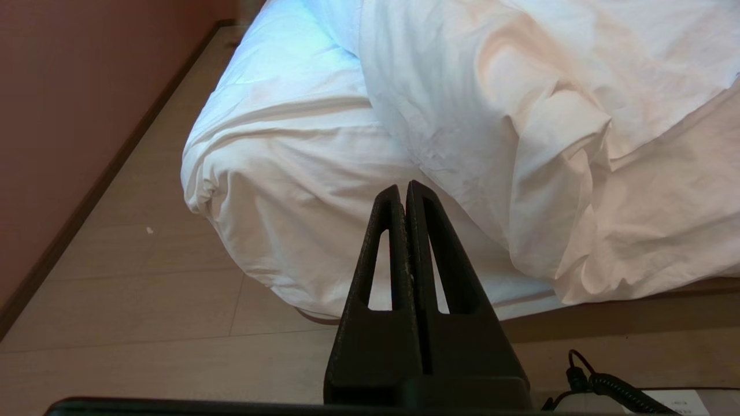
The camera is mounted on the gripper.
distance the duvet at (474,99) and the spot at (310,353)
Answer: roughly 71.2 centimeters
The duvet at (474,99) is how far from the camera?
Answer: About 24.6 centimeters.
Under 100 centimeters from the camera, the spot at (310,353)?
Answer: Yep.
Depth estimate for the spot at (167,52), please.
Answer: Depth: 165.7 centimeters.
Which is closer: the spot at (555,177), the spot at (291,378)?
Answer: Closer: the spot at (555,177)
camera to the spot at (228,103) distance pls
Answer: The camera is 40.6 centimeters from the spot at (228,103).
